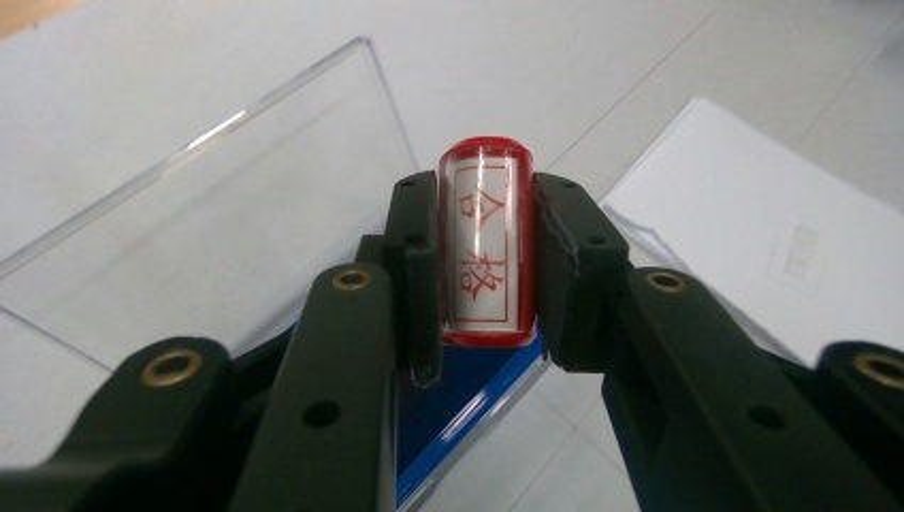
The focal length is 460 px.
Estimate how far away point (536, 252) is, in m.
0.11
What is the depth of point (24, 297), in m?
0.21
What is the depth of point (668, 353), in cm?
6.3
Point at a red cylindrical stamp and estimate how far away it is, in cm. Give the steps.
Pixel: (487, 163)
Edge pixels: (485, 137), (488, 346)
Span in pixels = sqrt((488 - 485)^2 + (346 - 137)^2) = 209 px
Real span: about 4.7 cm
Distance from the camera = focal length * real span / span in pixels = 460 * 4.7 / 209 = 10.3 cm
